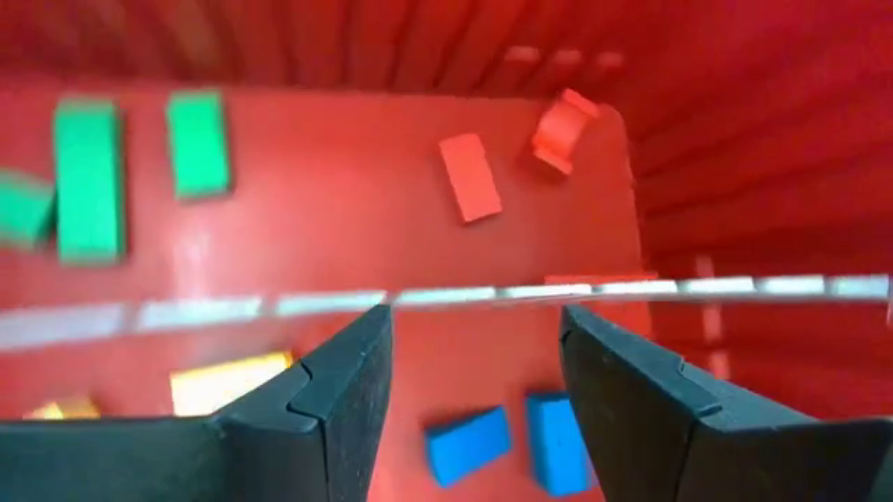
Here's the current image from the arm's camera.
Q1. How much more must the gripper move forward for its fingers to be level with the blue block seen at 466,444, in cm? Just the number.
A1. 13.6

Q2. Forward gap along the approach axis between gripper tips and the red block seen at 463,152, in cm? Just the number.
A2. 23.0

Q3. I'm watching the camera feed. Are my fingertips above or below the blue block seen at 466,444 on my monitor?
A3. Above

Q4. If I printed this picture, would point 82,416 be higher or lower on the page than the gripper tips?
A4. Lower

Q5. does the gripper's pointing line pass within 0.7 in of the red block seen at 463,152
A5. Yes

